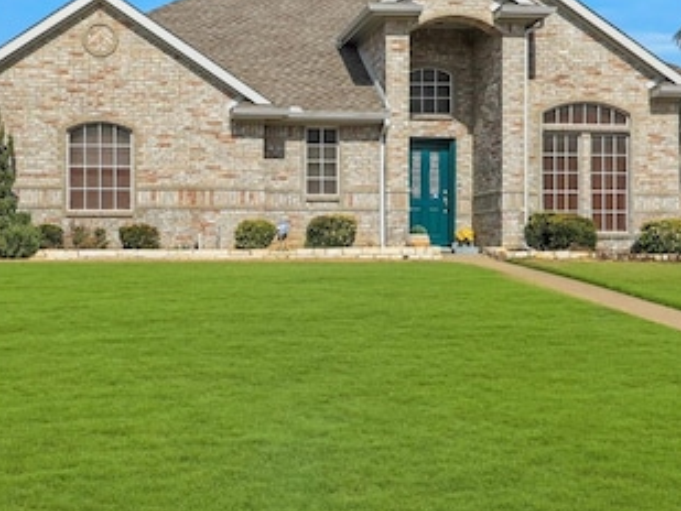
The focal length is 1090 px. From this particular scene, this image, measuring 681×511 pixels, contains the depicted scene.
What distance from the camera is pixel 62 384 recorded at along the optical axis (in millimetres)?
9511

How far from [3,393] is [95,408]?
38.7 inches

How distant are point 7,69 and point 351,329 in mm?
14943

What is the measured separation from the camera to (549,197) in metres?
27.5

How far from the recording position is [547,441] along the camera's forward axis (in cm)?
859

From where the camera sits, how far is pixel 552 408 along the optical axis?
960 cm

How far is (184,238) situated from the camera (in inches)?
994

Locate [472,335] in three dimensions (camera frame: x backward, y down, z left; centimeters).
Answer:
(-1280, 93, -150)

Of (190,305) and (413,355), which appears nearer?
(413,355)

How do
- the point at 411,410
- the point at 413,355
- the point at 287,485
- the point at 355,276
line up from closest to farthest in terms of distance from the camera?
the point at 287,485
the point at 411,410
the point at 413,355
the point at 355,276

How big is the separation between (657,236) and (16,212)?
1470 centimetres

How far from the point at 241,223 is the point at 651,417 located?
16541 mm

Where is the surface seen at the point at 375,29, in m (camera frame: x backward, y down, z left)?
(-27.66, -5.66, -0.86)

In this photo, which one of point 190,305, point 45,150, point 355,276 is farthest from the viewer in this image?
point 45,150

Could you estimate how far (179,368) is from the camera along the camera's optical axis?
10.3 meters

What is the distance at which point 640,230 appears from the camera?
2781 cm

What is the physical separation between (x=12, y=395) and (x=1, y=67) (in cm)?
1701

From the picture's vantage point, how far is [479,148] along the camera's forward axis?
91.9 ft

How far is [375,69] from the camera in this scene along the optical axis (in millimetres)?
27832

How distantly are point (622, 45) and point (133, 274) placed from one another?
50.0ft

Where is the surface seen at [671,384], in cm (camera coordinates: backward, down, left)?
(-1092, 124, -315)

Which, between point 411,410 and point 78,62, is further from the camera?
point 78,62
